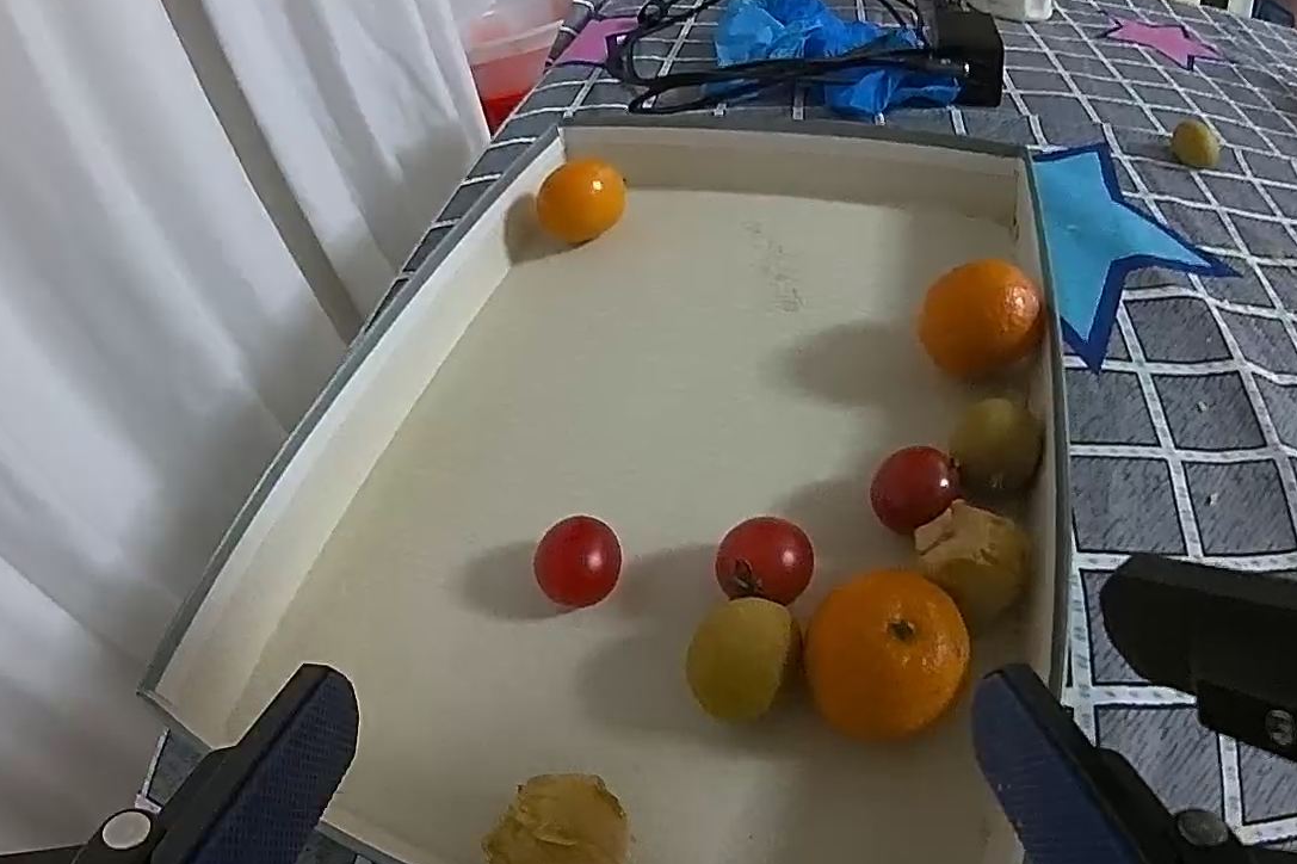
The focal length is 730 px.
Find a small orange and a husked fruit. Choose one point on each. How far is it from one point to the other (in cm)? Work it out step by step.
Small orange: at (580, 198), depth: about 27.4 cm
Husked fruit: at (977, 563), depth: about 15.1 cm
Offset across the image: about 16.2 cm
Depth offset = 27.4 - 15.1 = 12.3 cm
Straight-line distance = sqrt(offset across the image^2 + depth offset^2) = sqrt(16.2^2 + 12.3^2) = 20.3 cm
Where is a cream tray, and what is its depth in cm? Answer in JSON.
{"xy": [454, 270], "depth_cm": 25.8}
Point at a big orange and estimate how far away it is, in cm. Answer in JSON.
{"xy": [887, 654], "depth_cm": 13.6}
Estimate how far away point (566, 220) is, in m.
0.278
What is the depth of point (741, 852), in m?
0.141
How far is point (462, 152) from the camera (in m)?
0.896
